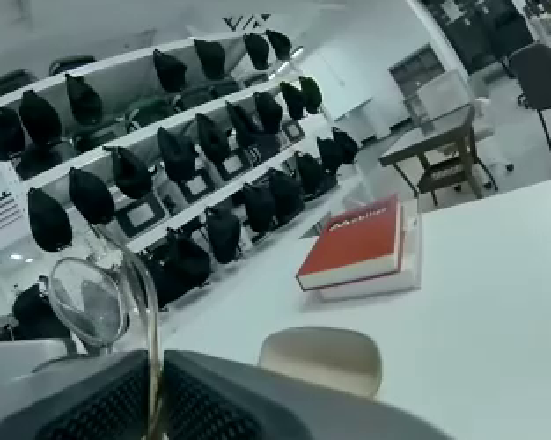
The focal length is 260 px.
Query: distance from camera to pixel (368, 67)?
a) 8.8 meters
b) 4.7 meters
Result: b) 4.7 meters
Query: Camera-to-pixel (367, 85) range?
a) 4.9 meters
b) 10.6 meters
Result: a) 4.9 meters
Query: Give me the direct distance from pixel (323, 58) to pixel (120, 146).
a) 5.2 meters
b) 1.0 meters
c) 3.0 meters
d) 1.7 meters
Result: a) 5.2 meters
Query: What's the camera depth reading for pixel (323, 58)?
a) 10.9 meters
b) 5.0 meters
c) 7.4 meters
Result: b) 5.0 meters
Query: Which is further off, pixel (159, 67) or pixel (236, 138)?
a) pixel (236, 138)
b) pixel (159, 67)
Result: a) pixel (236, 138)
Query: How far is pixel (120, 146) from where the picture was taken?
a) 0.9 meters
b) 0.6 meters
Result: a) 0.9 meters
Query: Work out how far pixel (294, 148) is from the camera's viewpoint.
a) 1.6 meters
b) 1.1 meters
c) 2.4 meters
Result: a) 1.6 meters
